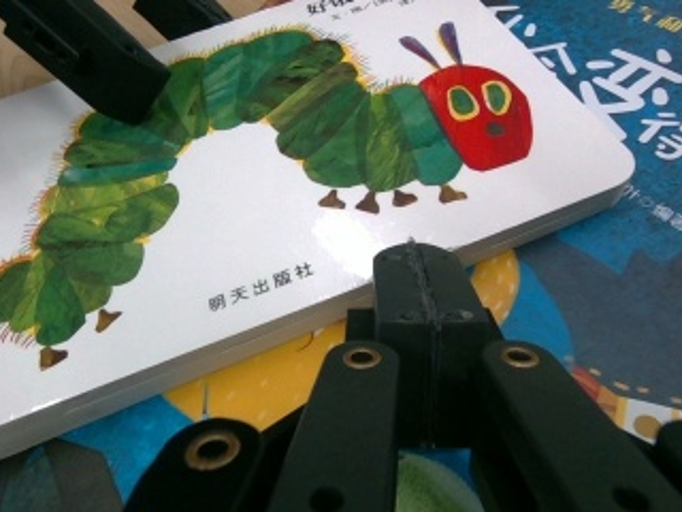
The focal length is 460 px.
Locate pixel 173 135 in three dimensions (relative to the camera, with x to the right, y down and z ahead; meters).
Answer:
(-0.048, -0.035, 0.138)

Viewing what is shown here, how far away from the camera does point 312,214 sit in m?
0.104

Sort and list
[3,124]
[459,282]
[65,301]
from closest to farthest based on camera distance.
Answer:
[459,282] < [65,301] < [3,124]

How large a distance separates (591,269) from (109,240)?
11.4 cm

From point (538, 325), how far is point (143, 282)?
8.8 centimetres

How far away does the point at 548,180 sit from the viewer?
0.098m

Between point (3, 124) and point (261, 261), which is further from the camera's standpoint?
point (3, 124)

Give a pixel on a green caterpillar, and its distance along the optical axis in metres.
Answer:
[111,208], 0.119 metres

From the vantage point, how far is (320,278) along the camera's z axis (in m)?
0.095

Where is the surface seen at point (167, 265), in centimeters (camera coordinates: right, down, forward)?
(-3.7, 0.2, 10.3)

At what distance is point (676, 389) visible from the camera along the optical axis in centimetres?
9.0

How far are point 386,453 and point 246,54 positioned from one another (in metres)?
0.151

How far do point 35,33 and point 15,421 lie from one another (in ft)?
0.338

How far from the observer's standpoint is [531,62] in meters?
0.129

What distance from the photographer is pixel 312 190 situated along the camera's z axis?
10.9 centimetres

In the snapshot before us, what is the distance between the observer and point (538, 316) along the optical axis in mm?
105

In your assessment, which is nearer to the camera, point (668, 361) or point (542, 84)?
point (668, 361)

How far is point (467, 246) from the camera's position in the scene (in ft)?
0.307
